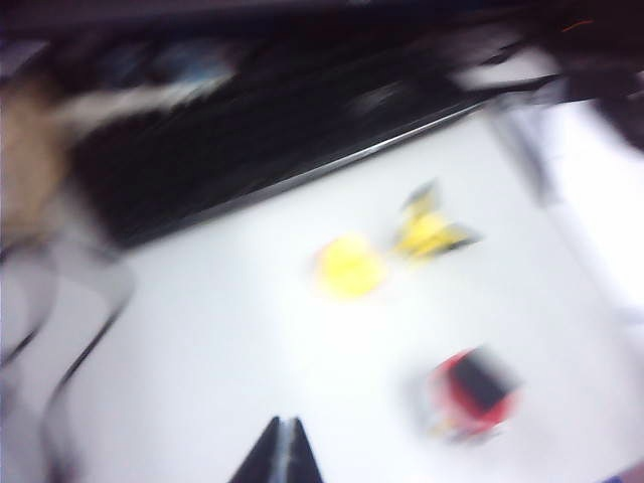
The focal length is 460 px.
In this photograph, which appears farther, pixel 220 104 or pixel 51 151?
pixel 220 104

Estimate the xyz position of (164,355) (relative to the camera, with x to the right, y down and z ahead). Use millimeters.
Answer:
(-128, 87, 353)

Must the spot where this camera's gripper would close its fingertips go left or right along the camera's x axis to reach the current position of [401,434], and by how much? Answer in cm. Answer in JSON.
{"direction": "right", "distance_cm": 6.1}

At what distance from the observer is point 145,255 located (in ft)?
1.322

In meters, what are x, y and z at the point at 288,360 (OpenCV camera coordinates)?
(-0.033, 0.093, 0.359)

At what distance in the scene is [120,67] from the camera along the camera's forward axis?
470 mm

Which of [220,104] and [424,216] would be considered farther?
[220,104]

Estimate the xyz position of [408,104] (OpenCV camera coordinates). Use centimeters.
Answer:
(8.4, -15.1, 49.9)

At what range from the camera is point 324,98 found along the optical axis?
1.607 feet

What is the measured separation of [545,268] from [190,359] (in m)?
0.330

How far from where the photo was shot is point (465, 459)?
0.329 metres

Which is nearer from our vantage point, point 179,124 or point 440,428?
point 440,428

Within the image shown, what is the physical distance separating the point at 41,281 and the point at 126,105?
0.190 meters

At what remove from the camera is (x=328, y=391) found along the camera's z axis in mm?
348

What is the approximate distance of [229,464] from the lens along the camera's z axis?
31.4 centimetres

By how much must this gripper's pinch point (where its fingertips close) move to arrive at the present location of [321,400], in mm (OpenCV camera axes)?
(2, 81, 249)

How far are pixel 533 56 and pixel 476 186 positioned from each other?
269mm

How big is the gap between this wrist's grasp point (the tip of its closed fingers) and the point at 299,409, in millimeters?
259

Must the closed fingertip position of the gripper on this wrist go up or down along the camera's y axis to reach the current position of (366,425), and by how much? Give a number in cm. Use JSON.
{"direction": "down", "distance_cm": 9.6}

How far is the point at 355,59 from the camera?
531 millimetres

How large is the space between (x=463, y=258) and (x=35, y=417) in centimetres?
36.7

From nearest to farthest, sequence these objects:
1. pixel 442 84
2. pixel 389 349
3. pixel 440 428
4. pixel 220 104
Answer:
1. pixel 440 428
2. pixel 389 349
3. pixel 220 104
4. pixel 442 84

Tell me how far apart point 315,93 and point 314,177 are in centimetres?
10.5

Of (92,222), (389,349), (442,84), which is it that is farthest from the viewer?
(442,84)

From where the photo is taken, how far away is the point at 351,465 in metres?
0.320

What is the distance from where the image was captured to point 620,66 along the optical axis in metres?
0.625

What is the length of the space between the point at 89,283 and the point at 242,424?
176 mm
